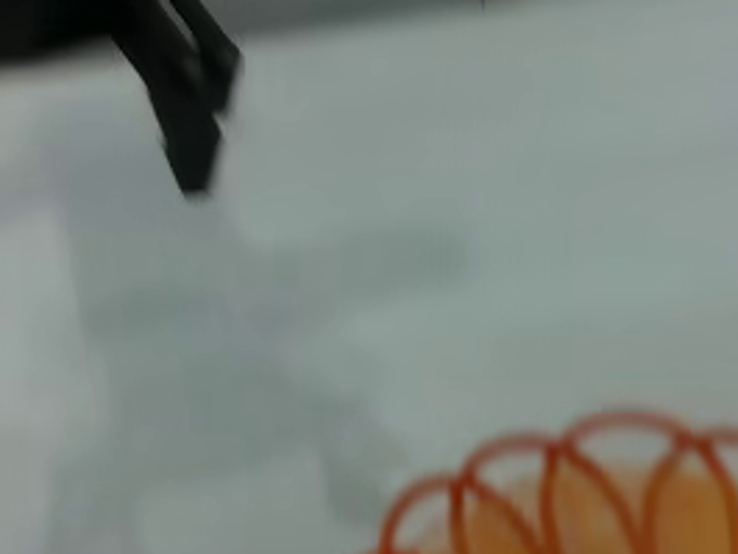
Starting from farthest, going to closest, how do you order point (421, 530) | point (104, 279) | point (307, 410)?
point (104, 279), point (307, 410), point (421, 530)

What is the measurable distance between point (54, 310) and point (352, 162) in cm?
15.3

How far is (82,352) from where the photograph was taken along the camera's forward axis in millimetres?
566

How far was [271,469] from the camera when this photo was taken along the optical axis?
49.6cm

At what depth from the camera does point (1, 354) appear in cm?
56.8

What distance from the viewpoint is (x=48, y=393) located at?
544 mm

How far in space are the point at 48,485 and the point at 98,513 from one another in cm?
2.3

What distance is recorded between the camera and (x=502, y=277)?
59.4 cm

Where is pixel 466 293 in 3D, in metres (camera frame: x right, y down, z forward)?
(0.034, 0.006, 0.586)

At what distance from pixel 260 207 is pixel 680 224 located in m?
0.16

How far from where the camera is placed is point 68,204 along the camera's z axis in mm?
672

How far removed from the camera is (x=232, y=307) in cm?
58.8

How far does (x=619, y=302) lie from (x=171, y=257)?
0.547 feet

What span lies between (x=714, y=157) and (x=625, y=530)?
0.31 meters

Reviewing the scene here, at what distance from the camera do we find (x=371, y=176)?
67.6cm

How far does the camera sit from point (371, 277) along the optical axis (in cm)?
60.1

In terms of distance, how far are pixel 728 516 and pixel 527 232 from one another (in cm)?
25.3

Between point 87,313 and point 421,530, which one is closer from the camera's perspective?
point 421,530

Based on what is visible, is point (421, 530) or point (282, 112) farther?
point (282, 112)

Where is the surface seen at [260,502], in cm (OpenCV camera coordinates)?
(-3.1, 6.5, 48.2)

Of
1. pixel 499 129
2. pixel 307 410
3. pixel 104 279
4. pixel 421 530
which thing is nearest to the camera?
pixel 421 530

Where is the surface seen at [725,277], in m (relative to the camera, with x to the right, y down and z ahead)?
(0.124, 0.000, 0.584)
